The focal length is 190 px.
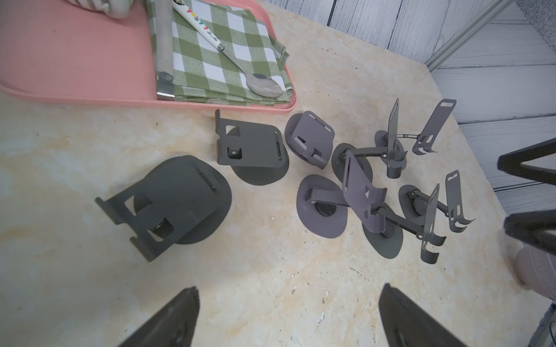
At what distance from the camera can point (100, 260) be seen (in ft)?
0.50

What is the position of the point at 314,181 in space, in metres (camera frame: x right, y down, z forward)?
(0.042, -0.002, 0.274)

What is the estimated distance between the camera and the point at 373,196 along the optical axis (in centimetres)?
23.1

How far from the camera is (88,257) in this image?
149mm

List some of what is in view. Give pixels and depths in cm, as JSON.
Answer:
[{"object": "spoon", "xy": [221, 46], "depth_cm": 25.7}, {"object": "black stand", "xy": [168, 204], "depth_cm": 17.1}]

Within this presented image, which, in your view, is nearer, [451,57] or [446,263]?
[446,263]

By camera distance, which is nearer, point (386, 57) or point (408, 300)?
point (408, 300)

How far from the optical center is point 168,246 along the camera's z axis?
16.2 cm

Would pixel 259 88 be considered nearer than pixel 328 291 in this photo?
No

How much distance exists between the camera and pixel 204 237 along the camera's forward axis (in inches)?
7.42

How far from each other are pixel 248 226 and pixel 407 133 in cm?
42.5

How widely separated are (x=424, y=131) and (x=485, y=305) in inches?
12.51

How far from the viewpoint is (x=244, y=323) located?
17.8 cm

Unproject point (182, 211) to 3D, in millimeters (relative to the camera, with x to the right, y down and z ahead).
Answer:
(-91, 23, 173)

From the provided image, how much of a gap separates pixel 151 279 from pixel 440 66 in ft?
3.00

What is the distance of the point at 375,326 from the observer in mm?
236

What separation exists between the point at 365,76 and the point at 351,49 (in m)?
0.08

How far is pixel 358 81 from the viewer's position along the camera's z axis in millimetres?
430
